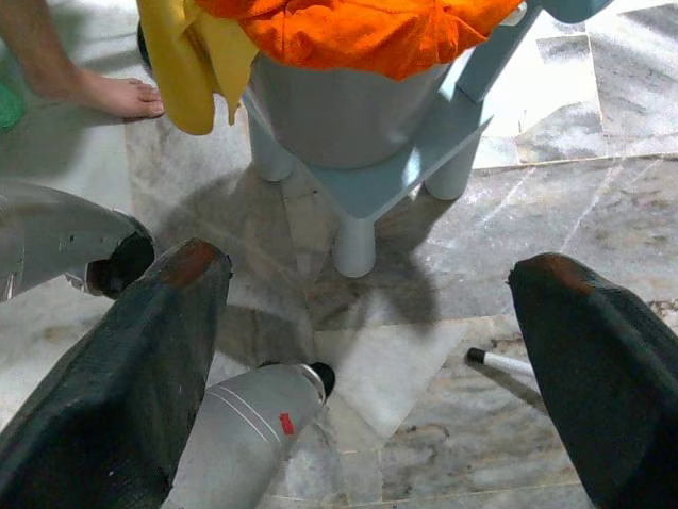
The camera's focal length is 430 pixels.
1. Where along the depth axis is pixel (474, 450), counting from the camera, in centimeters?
75.5 centimeters
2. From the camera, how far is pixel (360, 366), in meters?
0.785 meters
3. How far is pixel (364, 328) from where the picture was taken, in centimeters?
79.9 centimeters
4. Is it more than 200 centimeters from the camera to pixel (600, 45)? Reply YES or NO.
NO
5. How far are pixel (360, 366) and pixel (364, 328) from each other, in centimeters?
6.9 centimeters
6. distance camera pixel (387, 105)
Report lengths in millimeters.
434 millimeters
